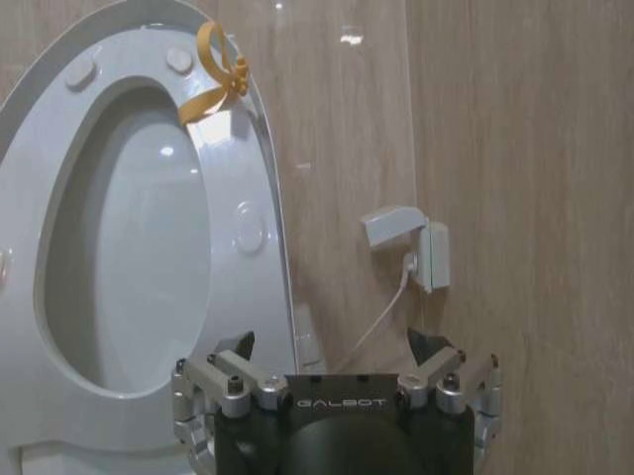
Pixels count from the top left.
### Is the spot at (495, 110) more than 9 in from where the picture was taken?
Yes.

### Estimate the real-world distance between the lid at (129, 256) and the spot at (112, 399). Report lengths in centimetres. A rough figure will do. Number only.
14

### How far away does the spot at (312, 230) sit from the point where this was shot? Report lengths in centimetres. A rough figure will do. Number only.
64

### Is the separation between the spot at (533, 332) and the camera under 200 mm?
No.

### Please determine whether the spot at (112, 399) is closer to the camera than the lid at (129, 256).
Yes.

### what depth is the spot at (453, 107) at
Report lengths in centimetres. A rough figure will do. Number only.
53

